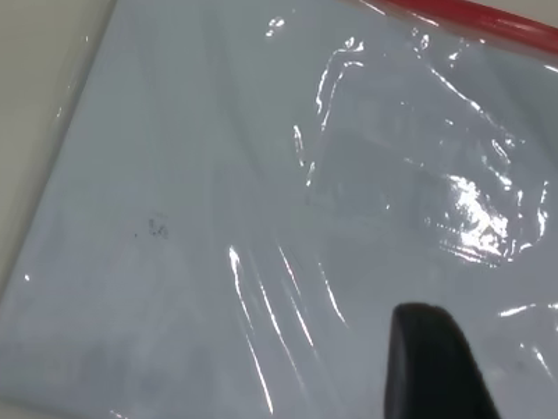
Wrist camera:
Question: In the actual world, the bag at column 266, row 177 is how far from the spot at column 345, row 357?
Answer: 84mm or so.

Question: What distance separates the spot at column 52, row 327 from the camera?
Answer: I'd estimate 341mm.

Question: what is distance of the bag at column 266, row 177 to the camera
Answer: It's 376mm away.

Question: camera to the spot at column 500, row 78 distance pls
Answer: About 398mm.

